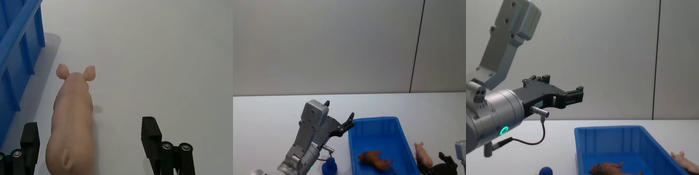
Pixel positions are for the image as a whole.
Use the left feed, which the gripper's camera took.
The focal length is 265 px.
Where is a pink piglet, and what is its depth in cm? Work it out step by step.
Location: (70, 127)
Opposite edges: (51, 126), (94, 126)
Span in pixels = 94 - 51 = 43 px
Physical span ≈ 2.7 cm
Depth = focal length · physical span / span in pixels = 265 · 2.7 / 43 = 16.6 cm
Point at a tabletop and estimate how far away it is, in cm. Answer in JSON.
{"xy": [191, 33], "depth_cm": 32.6}
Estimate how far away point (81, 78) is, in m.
0.201
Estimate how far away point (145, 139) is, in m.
0.167
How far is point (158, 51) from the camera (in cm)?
30.2
